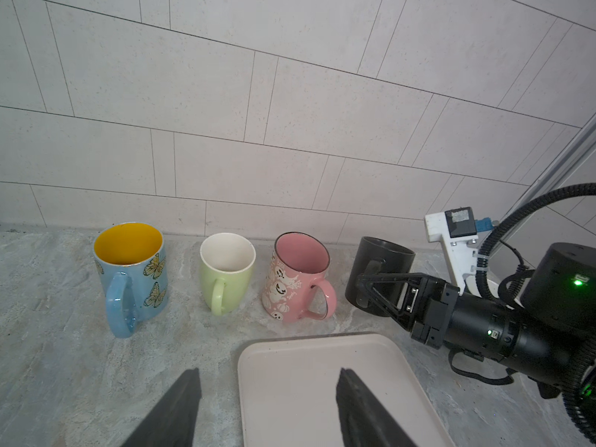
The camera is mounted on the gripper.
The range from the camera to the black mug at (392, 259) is 37.6 centimetres.
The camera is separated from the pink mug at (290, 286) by 36.5 centimetres.
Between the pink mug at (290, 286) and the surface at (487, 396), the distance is 36.0 centimetres.
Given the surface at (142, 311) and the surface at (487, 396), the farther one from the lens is the surface at (487, 396).
